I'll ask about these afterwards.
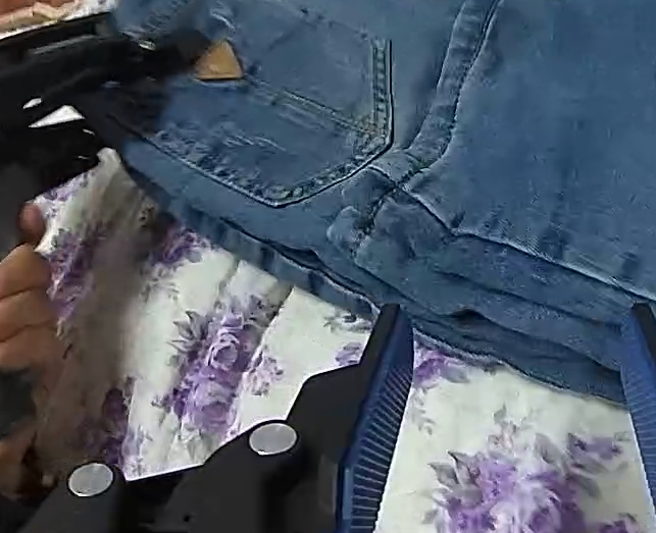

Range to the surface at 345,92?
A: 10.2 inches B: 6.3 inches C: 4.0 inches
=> A: 10.2 inches
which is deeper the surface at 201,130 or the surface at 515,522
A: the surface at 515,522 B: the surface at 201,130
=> B: the surface at 201,130
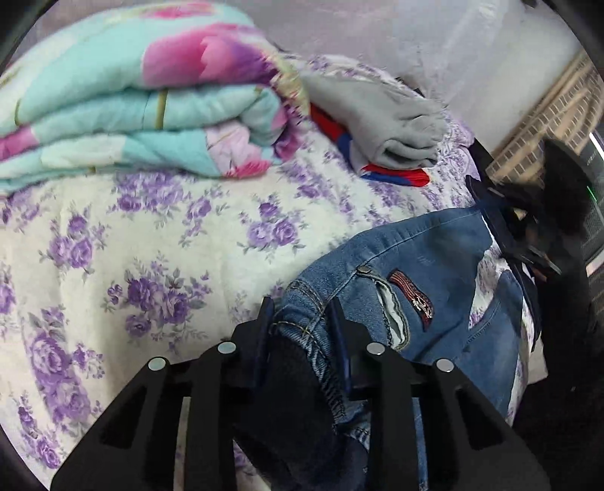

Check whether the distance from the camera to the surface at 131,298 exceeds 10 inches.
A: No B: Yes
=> A: No
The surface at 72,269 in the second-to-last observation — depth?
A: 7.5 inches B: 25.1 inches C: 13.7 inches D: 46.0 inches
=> C: 13.7 inches
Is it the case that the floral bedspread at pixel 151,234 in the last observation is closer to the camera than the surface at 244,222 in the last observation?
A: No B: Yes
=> B: Yes
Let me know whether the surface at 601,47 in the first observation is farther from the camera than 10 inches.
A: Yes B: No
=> B: No
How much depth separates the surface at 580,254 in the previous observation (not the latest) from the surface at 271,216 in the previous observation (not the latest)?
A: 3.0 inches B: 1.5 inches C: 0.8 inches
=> A: 3.0 inches
